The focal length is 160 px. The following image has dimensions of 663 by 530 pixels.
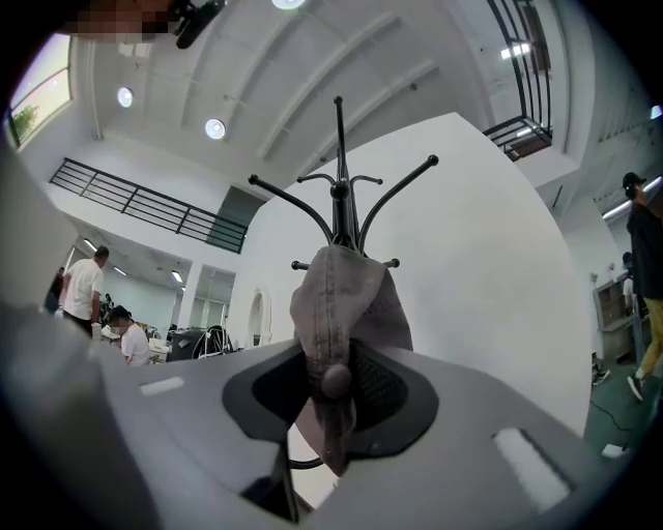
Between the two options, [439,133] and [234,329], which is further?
[234,329]

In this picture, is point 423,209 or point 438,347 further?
point 423,209

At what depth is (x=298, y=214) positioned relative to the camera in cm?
126.4

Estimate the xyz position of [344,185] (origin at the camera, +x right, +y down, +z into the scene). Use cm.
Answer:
(1.0, -7.7, 14.5)

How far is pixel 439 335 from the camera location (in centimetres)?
32.0

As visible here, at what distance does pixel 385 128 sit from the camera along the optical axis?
11.844ft

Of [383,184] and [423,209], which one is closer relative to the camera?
[423,209]

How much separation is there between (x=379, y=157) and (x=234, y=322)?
261.9cm

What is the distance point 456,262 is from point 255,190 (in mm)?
5464

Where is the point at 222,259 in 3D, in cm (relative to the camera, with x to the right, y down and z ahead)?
(-258.1, -9.3, 315.3)

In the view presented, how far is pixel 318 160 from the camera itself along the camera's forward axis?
4.683 meters

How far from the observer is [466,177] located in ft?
1.186

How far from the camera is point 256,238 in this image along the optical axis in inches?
93.51

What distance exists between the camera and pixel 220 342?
39.62 inches

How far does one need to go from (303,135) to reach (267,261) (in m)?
4.569

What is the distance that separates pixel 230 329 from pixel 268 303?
68.20 inches

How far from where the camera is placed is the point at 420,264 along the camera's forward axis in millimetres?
419
